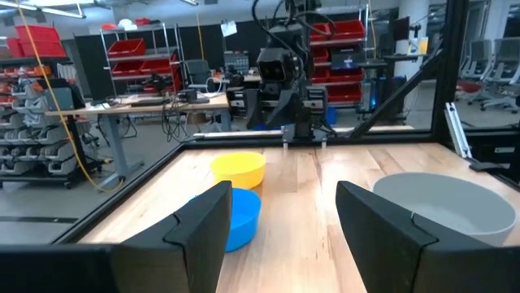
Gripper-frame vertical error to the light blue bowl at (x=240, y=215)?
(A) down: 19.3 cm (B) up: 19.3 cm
(A) down: 19.3 cm
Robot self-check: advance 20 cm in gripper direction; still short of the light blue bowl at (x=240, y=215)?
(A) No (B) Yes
(B) Yes
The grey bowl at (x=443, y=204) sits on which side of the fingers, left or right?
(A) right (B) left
(A) right
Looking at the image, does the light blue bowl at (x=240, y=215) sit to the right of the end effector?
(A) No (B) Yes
(A) No
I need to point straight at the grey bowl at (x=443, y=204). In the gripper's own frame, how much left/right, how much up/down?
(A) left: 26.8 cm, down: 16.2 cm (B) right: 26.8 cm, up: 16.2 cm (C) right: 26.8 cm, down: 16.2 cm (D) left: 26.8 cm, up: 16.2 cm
(C) right: 26.8 cm, down: 16.2 cm
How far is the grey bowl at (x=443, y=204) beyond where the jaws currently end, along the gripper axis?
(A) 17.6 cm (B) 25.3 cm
(B) 25.3 cm
